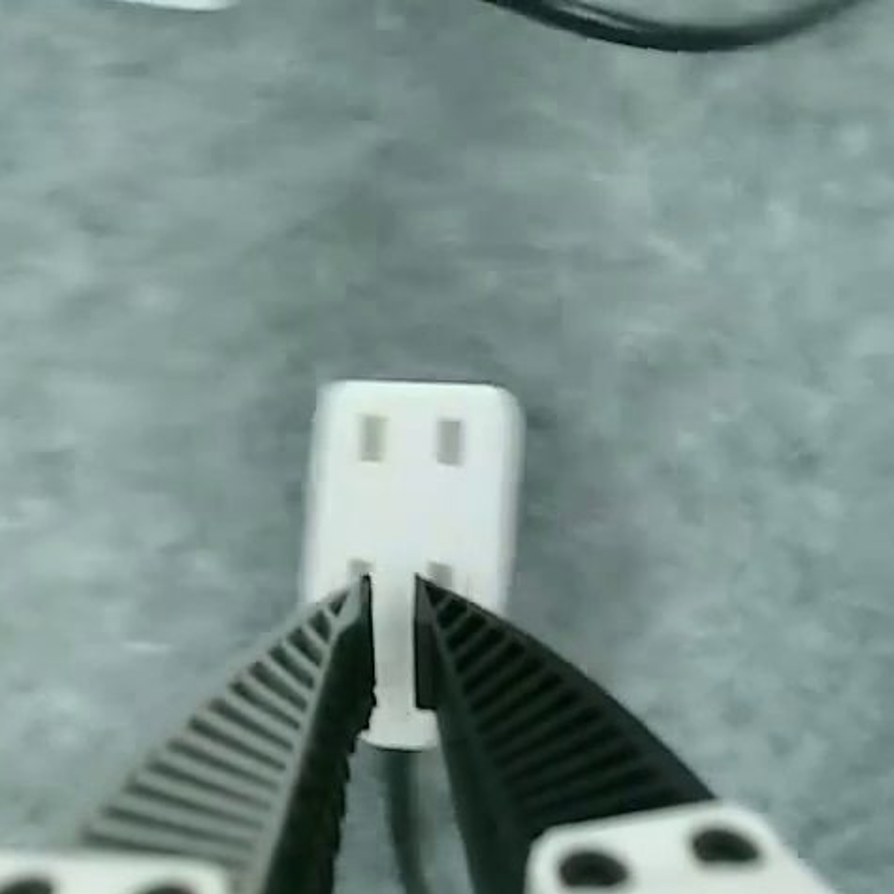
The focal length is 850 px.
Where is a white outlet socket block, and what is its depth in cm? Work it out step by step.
Location: (415, 478)
Edges: (393, 748), (422, 382)
Size in pixels = sqrt((422 - 393)^2 + (748 - 382)^2) = 367 px
Real size: about 5.8 cm
Depth = focal length * real size / size in pixels = 850 * 5.8 / 367 = 13.4 cm
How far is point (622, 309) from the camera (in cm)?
15.5
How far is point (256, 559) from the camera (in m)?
0.146
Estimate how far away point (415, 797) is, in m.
0.149
